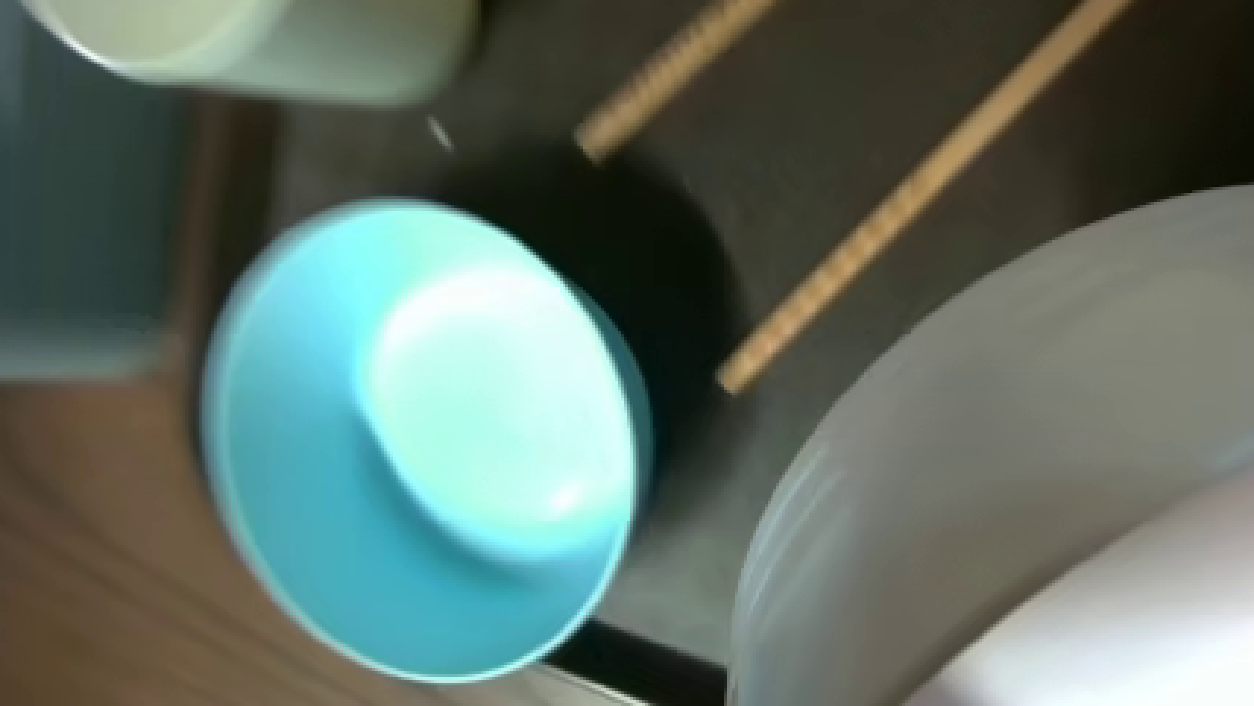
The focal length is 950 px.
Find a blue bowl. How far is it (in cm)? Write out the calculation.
Position in the image: (426, 423)
Opposite edges: (282, 604), (558, 277)
Apparent span = sqrt((558 - 282)**2 + (604 - 277)**2) = 428 px
True span ~ 11.5 cm
Distance = focal length * true span / apparent span = 950 * 11.5 / 428 = 25.5 cm
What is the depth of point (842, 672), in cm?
7.2
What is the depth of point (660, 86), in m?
0.24
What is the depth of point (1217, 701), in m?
0.14
